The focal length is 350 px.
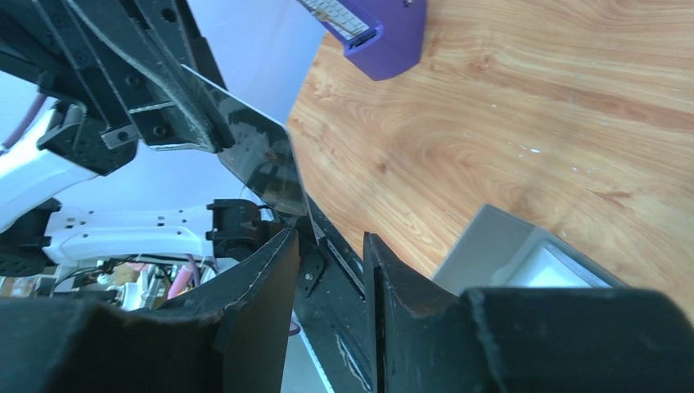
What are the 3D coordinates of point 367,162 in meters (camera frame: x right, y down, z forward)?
(0.034, -0.046, 0.503)

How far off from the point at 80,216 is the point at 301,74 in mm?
505

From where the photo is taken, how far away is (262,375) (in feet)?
0.27

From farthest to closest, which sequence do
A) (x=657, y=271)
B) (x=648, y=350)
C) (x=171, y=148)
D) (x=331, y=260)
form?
(x=331, y=260) → (x=657, y=271) → (x=171, y=148) → (x=648, y=350)

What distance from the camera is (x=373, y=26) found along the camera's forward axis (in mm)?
440

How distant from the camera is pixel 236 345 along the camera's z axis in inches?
2.47

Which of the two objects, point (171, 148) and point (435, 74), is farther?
point (435, 74)

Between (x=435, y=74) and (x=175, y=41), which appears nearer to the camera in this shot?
(x=175, y=41)

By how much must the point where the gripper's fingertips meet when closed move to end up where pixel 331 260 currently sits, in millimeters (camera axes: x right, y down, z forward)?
(-11, 79, 367)

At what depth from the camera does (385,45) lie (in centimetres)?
44.4

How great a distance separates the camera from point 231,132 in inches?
6.42

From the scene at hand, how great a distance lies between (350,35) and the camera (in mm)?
461

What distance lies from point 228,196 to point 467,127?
0.62 meters

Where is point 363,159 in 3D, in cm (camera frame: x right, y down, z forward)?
(2.9, -5.1, 50.9)

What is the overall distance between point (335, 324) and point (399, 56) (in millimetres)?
364

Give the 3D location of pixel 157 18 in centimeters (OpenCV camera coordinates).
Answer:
(-9.5, -9.0, 17.8)

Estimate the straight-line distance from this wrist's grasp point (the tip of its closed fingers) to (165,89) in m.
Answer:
0.10

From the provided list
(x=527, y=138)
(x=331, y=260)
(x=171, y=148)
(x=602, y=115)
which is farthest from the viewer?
(x=331, y=260)

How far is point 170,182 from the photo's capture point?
2.508ft

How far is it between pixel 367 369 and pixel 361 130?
0.32m

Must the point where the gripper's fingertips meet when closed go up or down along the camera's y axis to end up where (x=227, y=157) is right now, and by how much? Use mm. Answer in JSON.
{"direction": "up", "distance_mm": 36}

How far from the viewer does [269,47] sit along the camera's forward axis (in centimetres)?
72.0

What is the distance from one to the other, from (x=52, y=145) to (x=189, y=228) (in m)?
0.21

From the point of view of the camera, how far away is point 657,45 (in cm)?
26.1

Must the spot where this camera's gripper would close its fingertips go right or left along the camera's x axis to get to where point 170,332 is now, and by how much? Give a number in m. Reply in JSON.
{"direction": "left", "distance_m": 0.017}

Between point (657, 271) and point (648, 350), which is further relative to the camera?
point (657, 271)

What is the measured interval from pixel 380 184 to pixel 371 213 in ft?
0.13
